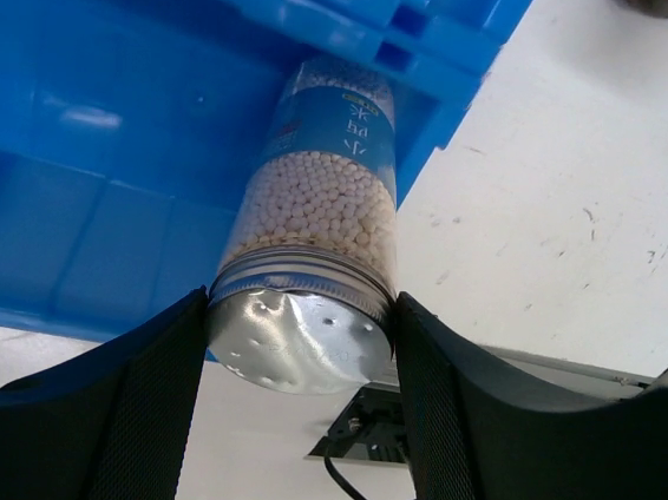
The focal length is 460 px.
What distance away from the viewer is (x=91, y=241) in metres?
0.22

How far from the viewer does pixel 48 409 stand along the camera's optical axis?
61mm

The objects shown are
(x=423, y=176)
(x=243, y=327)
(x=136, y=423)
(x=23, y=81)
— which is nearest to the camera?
(x=136, y=423)

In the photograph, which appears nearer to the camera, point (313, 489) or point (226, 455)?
point (226, 455)

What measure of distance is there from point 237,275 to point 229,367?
3.4 cm

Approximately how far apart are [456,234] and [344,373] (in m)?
0.22

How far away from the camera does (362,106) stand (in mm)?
182

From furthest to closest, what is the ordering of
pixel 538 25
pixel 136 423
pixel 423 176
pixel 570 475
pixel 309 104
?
1. pixel 423 176
2. pixel 538 25
3. pixel 309 104
4. pixel 136 423
5. pixel 570 475

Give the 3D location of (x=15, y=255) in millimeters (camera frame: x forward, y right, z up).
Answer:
(190, -135, -2)

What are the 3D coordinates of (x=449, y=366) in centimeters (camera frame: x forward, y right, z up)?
(8.7, 2.2, -2.2)

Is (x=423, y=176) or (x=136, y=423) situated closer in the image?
(x=136, y=423)

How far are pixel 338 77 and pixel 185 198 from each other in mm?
130

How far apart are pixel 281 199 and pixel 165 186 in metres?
0.15

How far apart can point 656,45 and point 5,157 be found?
371 mm

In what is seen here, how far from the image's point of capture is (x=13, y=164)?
0.23 meters

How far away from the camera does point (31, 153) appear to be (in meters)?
0.24

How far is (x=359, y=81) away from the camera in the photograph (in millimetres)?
192

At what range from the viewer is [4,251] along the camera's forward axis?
0.619 feet

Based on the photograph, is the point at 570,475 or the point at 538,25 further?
the point at 538,25

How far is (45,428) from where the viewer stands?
60 mm

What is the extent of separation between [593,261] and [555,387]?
0.34 m

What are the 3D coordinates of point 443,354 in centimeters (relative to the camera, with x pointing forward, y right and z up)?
(9.3, 2.2, -2.1)

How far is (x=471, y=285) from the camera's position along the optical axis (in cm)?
36.7
